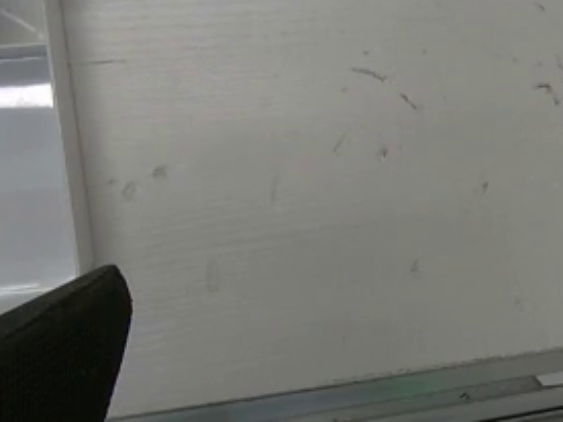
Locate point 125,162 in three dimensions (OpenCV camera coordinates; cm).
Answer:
(-6.6, -2.1, 35.6)

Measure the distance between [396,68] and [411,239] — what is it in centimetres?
7.9

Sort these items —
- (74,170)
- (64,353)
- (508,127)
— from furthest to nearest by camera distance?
(508,127) > (74,170) > (64,353)

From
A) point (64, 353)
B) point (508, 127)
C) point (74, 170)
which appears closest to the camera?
point (64, 353)

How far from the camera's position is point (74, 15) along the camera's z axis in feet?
1.144

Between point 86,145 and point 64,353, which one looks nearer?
point 64,353

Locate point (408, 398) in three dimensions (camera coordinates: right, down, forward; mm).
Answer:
(62, 91, 385)

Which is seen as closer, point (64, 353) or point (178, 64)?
point (64, 353)

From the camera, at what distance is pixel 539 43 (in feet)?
1.189

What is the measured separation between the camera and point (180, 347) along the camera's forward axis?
14.40 inches

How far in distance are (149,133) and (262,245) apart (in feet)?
0.226

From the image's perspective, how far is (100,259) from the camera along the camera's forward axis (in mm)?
360

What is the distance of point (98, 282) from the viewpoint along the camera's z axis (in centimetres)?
14.3

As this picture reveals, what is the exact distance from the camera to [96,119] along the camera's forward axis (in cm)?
35.3

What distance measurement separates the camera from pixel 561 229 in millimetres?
372

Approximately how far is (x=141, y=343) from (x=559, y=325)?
197 millimetres

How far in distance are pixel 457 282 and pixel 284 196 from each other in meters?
0.091

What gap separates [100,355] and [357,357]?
0.796ft

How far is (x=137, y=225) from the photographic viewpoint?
0.359 meters

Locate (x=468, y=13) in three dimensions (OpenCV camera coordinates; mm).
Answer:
(86, -91, 359)

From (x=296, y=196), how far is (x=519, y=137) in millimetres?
108

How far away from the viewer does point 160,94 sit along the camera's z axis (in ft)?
1.162

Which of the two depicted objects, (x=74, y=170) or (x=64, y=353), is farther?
(x=74, y=170)
